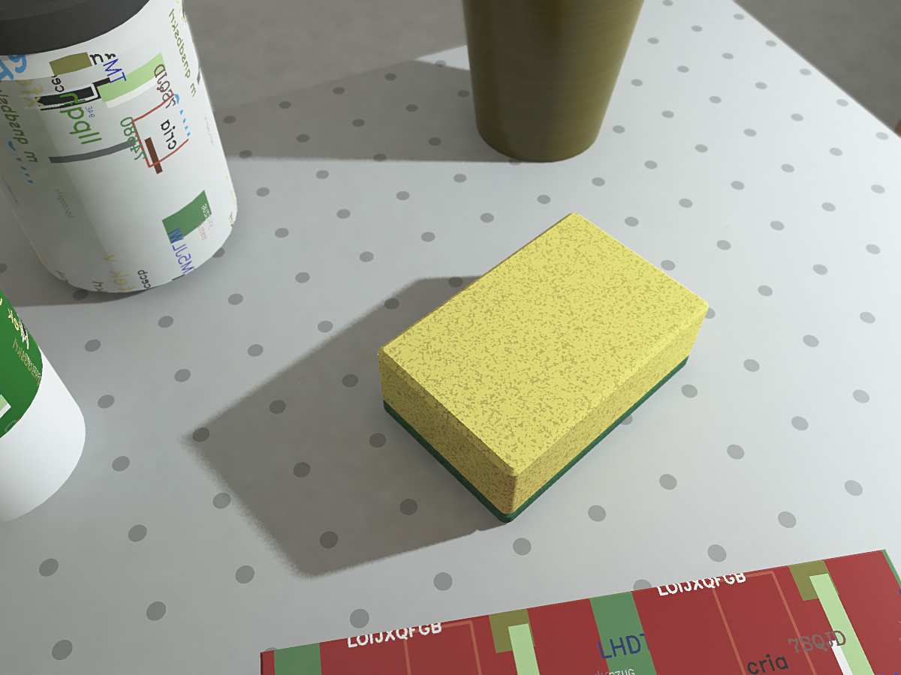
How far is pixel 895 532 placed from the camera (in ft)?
0.907

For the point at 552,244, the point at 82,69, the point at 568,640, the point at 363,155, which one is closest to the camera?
the point at 568,640

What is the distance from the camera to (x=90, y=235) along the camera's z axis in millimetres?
307

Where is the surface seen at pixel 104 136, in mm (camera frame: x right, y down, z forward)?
(-116, -68, 276)

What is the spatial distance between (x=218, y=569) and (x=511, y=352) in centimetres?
12.0

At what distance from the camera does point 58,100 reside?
260 mm

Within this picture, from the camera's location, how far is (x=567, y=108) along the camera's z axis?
36.1 centimetres

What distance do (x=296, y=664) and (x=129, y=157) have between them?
18.0cm

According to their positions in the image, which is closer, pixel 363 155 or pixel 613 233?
pixel 613 233

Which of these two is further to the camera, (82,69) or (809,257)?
(809,257)

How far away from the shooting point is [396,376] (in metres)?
0.276

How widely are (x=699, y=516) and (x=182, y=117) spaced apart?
0.758ft

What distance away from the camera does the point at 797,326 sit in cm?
33.0

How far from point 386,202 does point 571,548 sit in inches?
7.10

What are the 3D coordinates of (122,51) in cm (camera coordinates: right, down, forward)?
(-10.5, -9.1, 26.1)

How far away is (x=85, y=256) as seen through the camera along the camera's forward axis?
0.315m

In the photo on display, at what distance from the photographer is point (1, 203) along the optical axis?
0.372 meters
